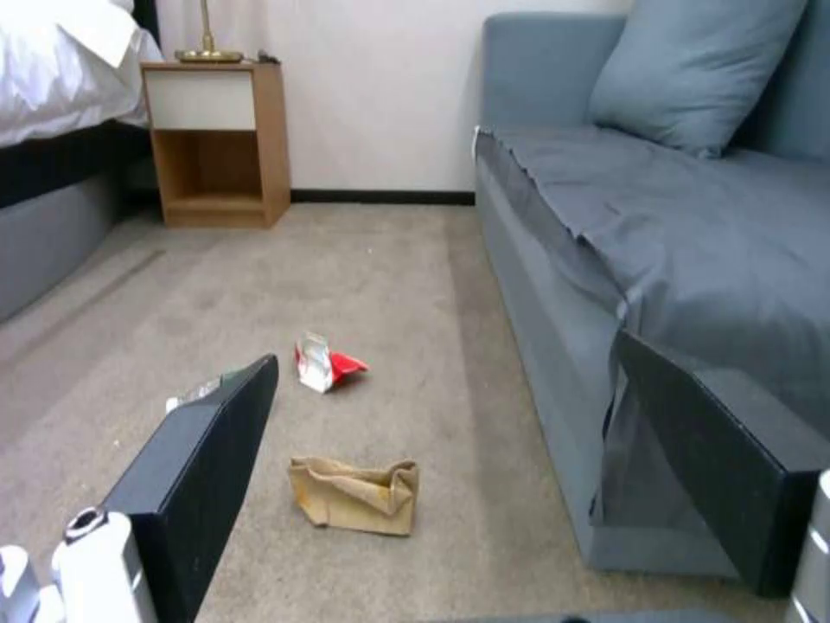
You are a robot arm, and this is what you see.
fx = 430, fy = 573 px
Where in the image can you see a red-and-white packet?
(324, 362)
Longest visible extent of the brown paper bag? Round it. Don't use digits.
seventeen centimetres
